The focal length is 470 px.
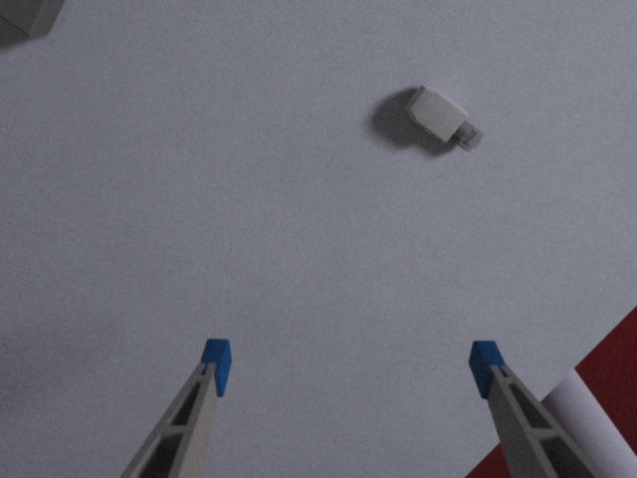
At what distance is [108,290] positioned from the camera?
0.931ft

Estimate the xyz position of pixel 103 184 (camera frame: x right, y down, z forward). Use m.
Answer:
(-0.116, -0.029, 0.251)

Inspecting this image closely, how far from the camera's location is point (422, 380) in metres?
0.329

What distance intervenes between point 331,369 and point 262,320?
0.208ft

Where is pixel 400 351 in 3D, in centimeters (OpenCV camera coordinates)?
(5.6, 7.6, 31.5)

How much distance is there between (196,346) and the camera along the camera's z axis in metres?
0.307

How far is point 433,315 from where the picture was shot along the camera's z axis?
301 millimetres

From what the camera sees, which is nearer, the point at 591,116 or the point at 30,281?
the point at 591,116

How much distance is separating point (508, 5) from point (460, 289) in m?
0.159

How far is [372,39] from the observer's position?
8.69 inches

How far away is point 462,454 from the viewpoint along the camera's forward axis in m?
0.370

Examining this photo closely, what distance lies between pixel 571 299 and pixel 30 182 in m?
0.328

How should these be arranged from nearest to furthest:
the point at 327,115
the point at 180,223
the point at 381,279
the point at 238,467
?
the point at 327,115
the point at 180,223
the point at 381,279
the point at 238,467

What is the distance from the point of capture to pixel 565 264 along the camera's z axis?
0.938 ft

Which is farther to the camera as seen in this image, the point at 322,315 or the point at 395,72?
the point at 322,315

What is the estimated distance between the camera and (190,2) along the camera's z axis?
0.211 m

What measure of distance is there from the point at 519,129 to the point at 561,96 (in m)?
0.025
